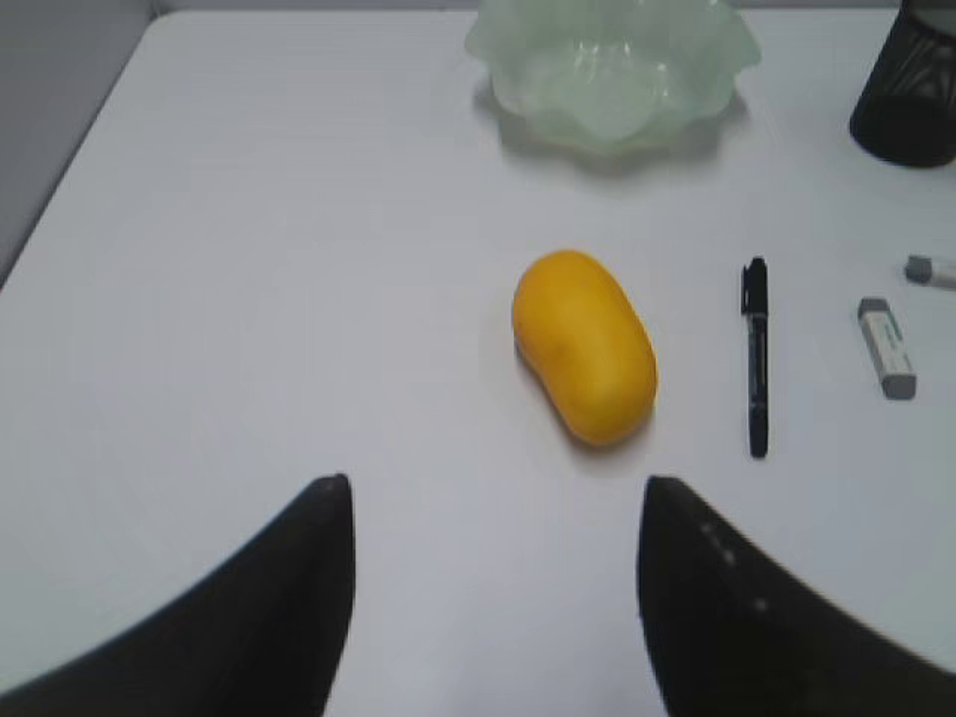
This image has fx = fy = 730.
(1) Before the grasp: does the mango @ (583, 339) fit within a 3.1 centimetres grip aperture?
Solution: No.
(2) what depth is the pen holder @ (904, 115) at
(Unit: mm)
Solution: 506 millimetres.
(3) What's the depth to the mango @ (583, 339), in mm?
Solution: 368 millimetres.
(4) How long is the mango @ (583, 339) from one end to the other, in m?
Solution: 0.107 metres.
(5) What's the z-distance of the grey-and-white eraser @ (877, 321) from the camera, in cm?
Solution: 43.0 centimetres.
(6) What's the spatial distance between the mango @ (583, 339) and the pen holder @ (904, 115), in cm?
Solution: 31.4 centimetres.
